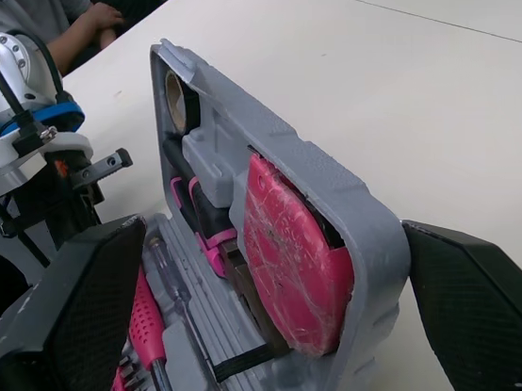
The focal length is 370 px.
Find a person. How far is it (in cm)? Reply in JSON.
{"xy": [28, 13], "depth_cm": 96.7}
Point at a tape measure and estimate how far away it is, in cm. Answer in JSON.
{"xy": [291, 258], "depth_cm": 9.7}
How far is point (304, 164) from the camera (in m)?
0.096
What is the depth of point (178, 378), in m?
0.167
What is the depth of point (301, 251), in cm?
9.0
